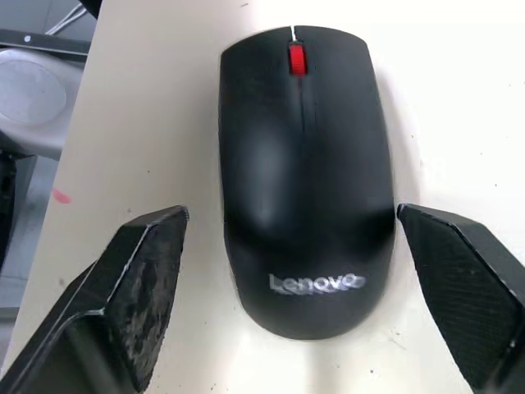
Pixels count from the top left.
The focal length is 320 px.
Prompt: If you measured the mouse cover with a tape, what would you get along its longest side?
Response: 11.0 centimeters or so.

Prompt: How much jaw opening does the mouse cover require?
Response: It's about 5.8 centimeters across.

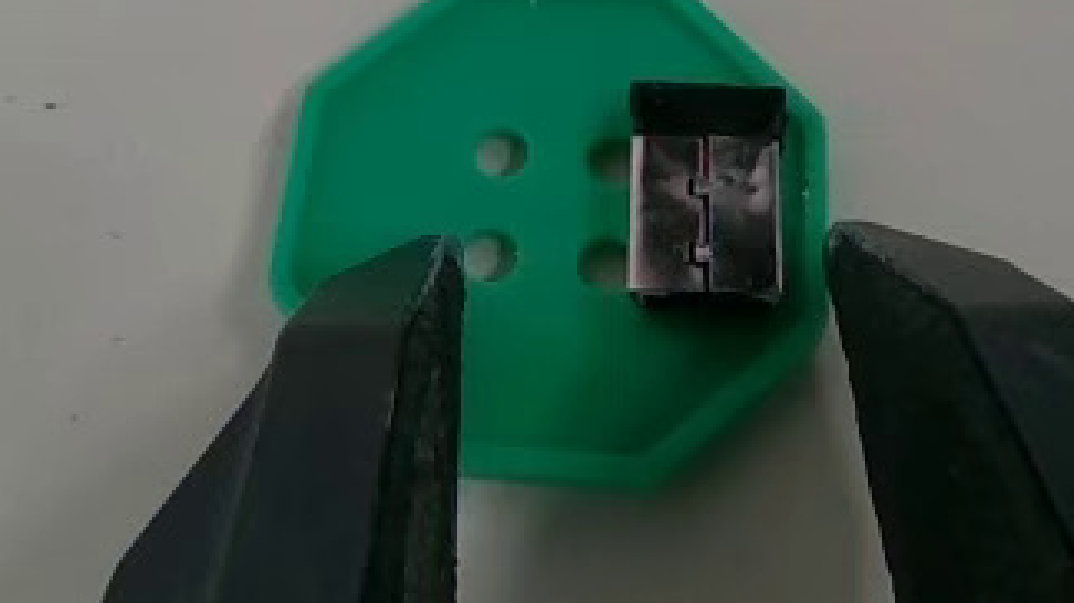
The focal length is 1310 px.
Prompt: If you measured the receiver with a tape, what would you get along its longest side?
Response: 1.8 centimeters or so.

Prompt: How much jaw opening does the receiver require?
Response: It's about 1.3 centimeters across.

